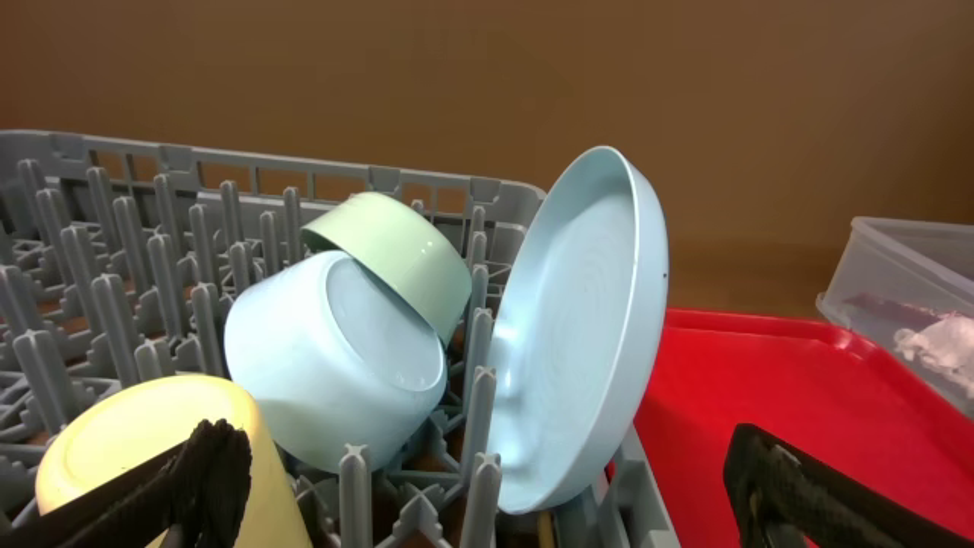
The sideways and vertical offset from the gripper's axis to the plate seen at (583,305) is 5 centimetres right and 7 centimetres down.
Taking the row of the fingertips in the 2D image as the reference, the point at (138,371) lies above it.
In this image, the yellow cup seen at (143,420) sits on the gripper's left.
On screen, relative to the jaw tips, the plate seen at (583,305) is higher.
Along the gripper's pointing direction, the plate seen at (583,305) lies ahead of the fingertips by 17 centimetres.
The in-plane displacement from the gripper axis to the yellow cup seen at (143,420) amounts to 10 centimetres left and 3 centimetres down.
